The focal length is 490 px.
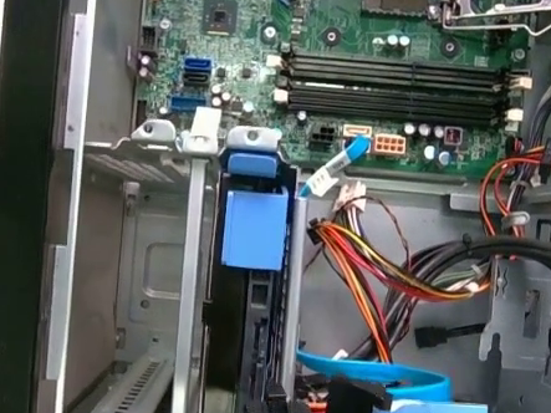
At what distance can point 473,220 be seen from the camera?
0.33 meters

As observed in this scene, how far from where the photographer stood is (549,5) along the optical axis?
302mm

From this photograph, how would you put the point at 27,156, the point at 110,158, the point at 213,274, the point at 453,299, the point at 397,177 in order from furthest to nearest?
the point at 397,177, the point at 453,299, the point at 110,158, the point at 213,274, the point at 27,156

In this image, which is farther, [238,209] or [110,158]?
[110,158]

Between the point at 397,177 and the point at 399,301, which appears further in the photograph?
the point at 397,177

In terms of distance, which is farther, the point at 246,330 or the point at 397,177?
the point at 397,177

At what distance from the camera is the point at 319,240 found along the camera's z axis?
0.32 m

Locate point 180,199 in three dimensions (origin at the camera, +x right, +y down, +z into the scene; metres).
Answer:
(-0.063, -0.004, 0.325)

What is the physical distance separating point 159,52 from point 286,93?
0.09m

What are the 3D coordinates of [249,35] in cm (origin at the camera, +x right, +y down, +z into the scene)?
(-1.7, -10.8, 31.6)

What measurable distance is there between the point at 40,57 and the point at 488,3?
28.2 centimetres

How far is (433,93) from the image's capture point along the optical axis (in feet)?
1.04

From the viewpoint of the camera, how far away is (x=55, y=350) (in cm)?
15.6

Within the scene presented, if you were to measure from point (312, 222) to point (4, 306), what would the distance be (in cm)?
18.3

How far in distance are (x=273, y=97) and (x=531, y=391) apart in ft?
0.76

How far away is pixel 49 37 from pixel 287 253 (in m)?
0.11

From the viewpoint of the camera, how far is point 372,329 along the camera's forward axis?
0.846 feet

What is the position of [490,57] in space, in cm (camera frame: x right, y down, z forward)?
(13.7, -9.4, 32.5)

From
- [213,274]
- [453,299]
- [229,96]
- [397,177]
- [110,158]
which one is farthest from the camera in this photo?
[397,177]

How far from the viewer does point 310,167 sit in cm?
32.2

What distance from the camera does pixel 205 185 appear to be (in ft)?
0.58

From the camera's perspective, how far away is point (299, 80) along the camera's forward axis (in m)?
0.32

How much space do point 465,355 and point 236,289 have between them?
220 millimetres
